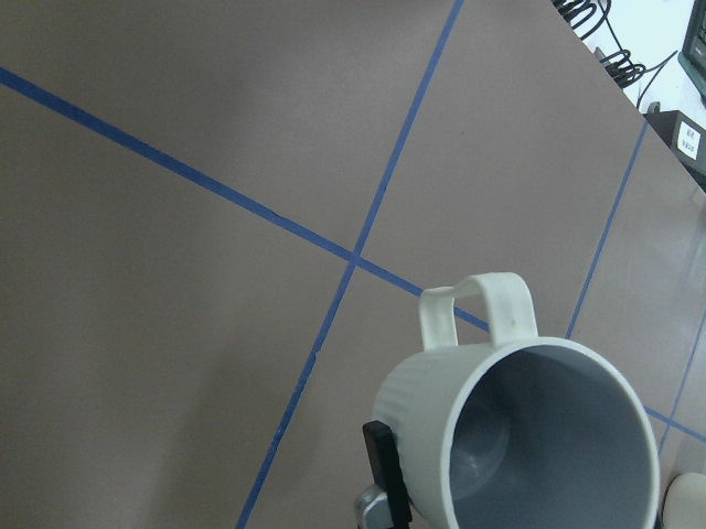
Taking the spot at pixel (320, 366) as the reference, how far behind it is the spot at pixel (681, 148) in depth?
A: 18 cm
B: 40 cm
C: 88 cm
Answer: B
Taking the spot at pixel (82, 360) as the reference, how far behind it is the spot at pixel (396, 235) in depth?
A: 11 cm
B: 15 cm
Answer: B
Taking the spot at pixel (64, 204) as the reference, how far behind it is the spot at pixel (172, 414) in depth?
A: 15 cm
B: 4 cm
C: 6 cm
D: 10 cm
Answer: C
Report the depth value at the spot at pixel (234, 147).
A: 21 cm
B: 44 cm
Answer: B
If you measured straight from the spot at pixel (82, 360) to the spot at pixel (234, 147) with a ruler, what would you get?
A: 88 cm
B: 10 cm
C: 21 cm
D: 43 cm
Answer: C
how far between the spot at pixel (64, 204) and the spot at pixel (172, 414)
A: 19 cm
B: 2 cm
C: 10 cm
D: 5 cm
Answer: A
What distance is there between the spot at pixel (396, 235) and the spot at pixel (320, 366)?
A: 16 cm
B: 8 cm
C: 31 cm
Answer: A
